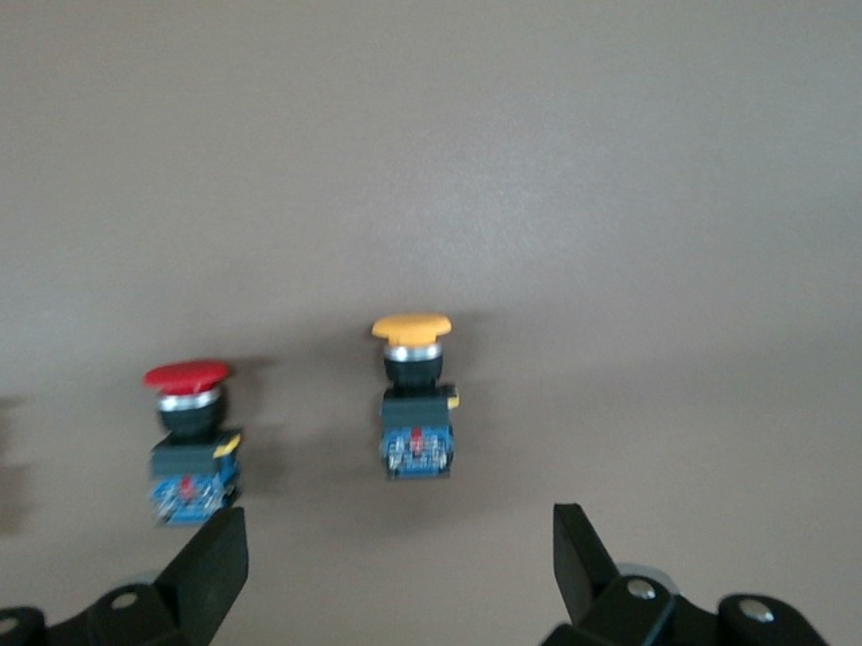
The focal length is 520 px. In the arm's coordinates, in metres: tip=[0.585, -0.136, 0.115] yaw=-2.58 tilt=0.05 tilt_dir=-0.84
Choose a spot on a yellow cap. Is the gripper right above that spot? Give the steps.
Yellow cap: pixel (414, 330)
Where the gripper would land: (412, 432)
Offset right in the image ~ 0.002 m
Offset up in the image ~ 0.051 m
Image right, in the arm's axes = (cos(yaw), sin(yaw)) = (cos(-2.58), sin(-2.58)) = (-0.846, -0.533)
Image up, in the arm's axes = (-sin(yaw), cos(yaw)) = (0.533, -0.846)
Move = offset right * image right + offset up * image up = 0.002 * (-0.846, -0.533) + 0.051 * (0.533, -0.846) = (0.025, -0.044) m
New position = tip + move = (0.585, -0.136) + (0.025, -0.044) = (0.610, -0.180) m
Length of the move = sqrt(0.025**2 + (-0.044)**2) = 0.051 m
Lined up (within 0.02 m)? 0.051 >= 0.02, so no
